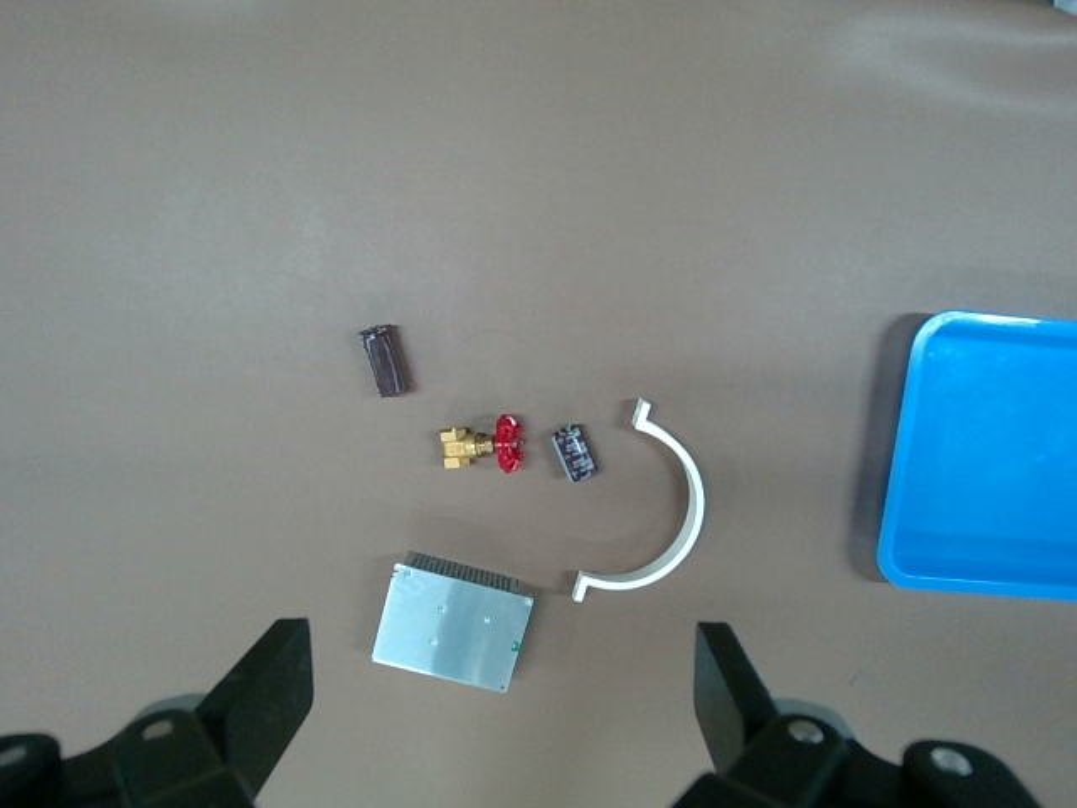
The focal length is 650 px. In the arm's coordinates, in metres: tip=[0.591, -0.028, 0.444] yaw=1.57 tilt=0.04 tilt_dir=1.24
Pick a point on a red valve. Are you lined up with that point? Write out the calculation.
Red valve: pixel (507, 433)
Spot straight below the gripper: (513, 434)
Offset right in the image ~ -0.006 m
Offset up in the image ~ 0.002 m
Image right, in the arm's axes = (cos(yaw), sin(yaw)) = (cos(1.57), sin(1.57)) = (0.001, 1.000)
Image up, in the arm's axes = (-sin(yaw), cos(yaw)) = (-1.000, 0.001)
Move = offset right * image right + offset up * image up = -0.006 * (0.001, 1.000) + 0.002 * (-1.000, 0.001) = (-0.002, -0.006) m
New position = tip + move = (0.591, -0.028) + (-0.002, -0.006) = (0.589, -0.034) m
Length of the move = sqrt((-0.002)**2 + (-0.006)**2) = 0.006 m
Lined up (within 0.02 m)? 0.006 < 0.02, so yes
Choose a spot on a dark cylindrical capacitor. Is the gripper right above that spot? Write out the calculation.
Dark cylindrical capacitor: pixel (379, 340)
Spot straight below the gripper: (513, 434)
Offset right in the image ~ -0.117 m
Offset up in the image ~ 0.084 m
Image right, in the arm's axes = (cos(yaw), sin(yaw)) = (cos(1.57), sin(1.57)) = (0.001, 1.000)
Image up, in the arm's axes = (-sin(yaw), cos(yaw)) = (-1.000, 0.001)
Move = offset right * image right + offset up * image up = -0.117 * (0.001, 1.000) + 0.084 * (-1.000, 0.001) = (-0.084, -0.117) m
New position = tip + move = (0.591, -0.028) + (-0.084, -0.117) = (0.507, -0.145) m
Length of the move = sqrt((-0.084)**2 + (-0.117)**2) = 0.144 m
Lined up (within 0.02 m)? 0.144 >= 0.02, so no
